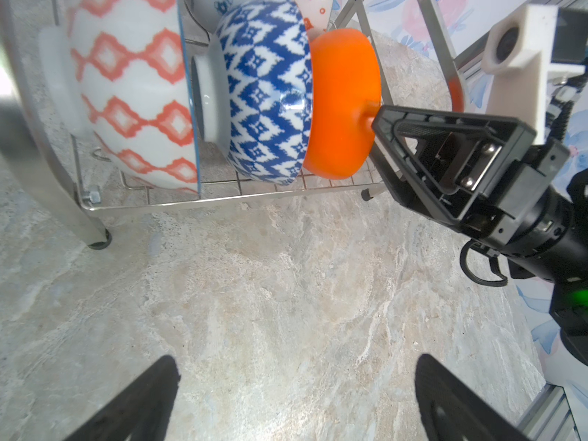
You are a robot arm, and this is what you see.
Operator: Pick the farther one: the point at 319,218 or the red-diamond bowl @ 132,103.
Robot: The more distant is the point at 319,218.
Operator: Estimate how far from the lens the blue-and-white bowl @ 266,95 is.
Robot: Around 0.134m.
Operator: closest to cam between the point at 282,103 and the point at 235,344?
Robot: The point at 282,103 is closer to the camera.
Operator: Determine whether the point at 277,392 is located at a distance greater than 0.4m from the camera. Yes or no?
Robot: no
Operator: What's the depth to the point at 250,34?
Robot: Roughly 0.132m.
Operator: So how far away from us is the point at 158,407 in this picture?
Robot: I'd say 0.080m.
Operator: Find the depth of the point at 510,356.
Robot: I'd estimate 0.448m.
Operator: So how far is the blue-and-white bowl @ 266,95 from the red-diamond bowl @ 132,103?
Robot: Estimated: 0.063m.
